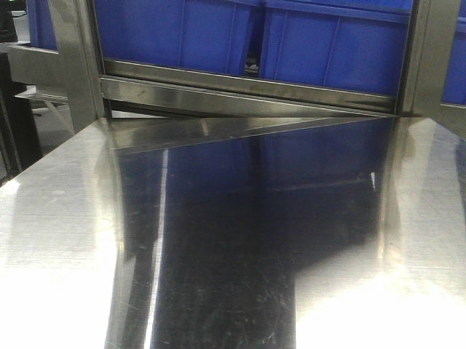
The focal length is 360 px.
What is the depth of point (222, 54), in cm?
74.7
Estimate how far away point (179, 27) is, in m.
0.73
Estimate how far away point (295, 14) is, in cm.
69.0
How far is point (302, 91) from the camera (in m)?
0.71
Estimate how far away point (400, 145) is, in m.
0.69
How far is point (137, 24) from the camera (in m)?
0.72
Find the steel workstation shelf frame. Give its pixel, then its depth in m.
(84, 80), 0.674 m
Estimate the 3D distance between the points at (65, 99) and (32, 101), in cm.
6.4
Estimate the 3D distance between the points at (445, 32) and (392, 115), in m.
0.17
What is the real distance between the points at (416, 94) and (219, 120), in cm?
36.3
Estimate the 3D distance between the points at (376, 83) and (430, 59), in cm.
11.5
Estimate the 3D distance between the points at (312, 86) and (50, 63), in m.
0.52
